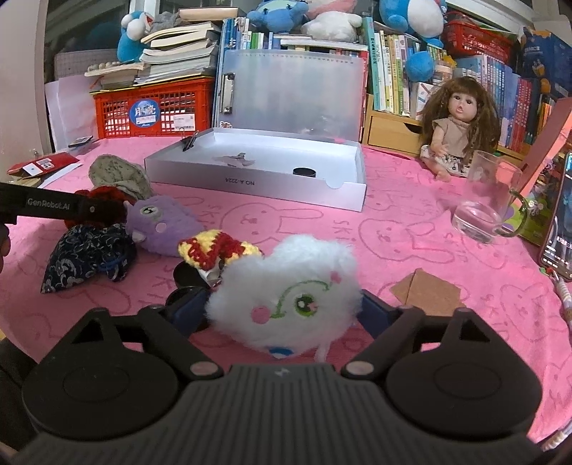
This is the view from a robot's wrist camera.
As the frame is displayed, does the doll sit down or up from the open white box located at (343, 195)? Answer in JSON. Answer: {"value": "up"}
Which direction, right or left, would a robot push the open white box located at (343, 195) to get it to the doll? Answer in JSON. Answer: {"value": "right"}
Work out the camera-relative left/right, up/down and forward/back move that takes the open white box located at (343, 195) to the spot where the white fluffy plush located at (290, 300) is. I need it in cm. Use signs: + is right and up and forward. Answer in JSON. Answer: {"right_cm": -6, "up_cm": -7, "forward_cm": -17}
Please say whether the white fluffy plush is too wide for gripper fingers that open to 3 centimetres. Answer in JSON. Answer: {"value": true}
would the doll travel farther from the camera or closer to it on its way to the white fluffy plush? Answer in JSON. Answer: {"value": "closer"}
